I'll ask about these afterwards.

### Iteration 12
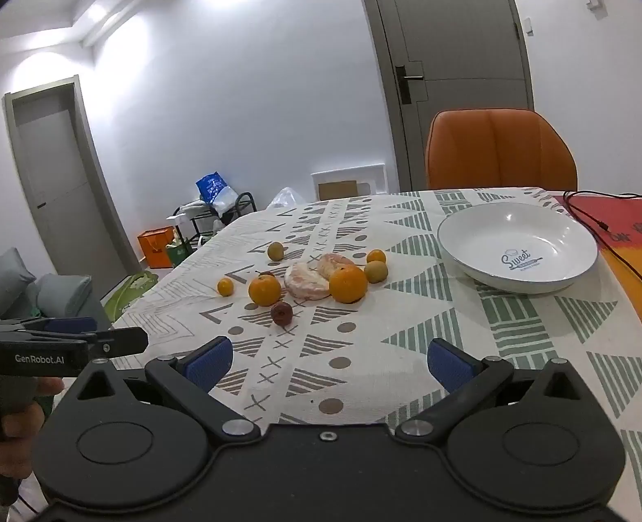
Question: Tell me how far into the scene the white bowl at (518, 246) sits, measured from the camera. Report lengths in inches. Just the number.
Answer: 13.3

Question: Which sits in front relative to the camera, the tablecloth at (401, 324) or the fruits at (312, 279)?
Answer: tablecloth

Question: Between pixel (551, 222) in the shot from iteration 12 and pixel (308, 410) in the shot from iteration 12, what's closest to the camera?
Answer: pixel (308, 410) in the shot from iteration 12


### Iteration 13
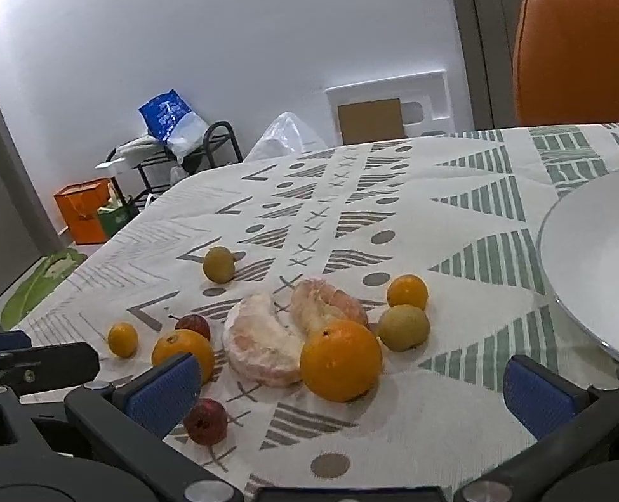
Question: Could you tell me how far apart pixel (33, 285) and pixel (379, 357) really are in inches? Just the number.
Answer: 103.0

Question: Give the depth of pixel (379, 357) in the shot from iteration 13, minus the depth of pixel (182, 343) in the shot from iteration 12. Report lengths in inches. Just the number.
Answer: -3.5


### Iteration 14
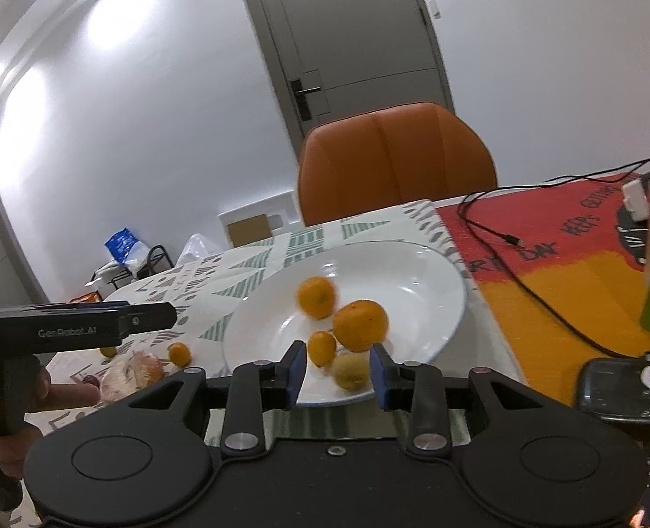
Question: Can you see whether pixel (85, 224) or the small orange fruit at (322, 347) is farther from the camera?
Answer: pixel (85, 224)

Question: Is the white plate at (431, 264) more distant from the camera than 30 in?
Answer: no

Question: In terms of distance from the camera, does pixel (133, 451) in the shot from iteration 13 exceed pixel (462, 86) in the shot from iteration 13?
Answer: no

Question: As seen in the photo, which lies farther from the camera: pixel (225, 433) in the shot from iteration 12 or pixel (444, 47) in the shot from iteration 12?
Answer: pixel (444, 47) in the shot from iteration 12

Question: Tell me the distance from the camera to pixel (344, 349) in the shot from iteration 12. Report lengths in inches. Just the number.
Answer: 10.6

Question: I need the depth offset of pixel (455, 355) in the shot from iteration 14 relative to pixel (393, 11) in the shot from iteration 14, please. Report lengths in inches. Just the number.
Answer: -40.6

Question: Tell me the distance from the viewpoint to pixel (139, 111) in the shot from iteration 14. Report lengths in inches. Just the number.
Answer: 59.7

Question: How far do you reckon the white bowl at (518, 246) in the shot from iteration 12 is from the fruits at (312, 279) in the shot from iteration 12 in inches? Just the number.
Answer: 10.7

